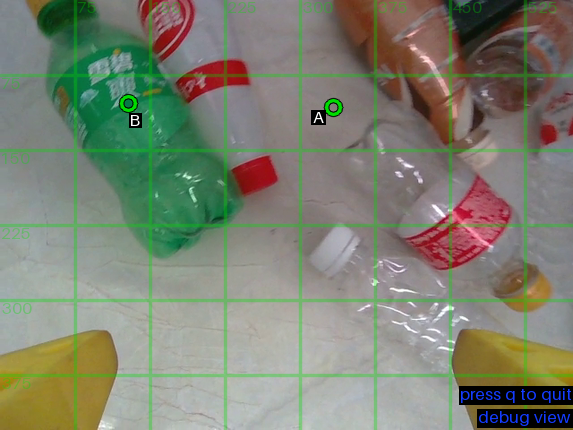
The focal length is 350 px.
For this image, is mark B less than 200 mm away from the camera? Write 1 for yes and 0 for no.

1

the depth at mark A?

258 mm

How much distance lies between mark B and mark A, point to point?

147 mm

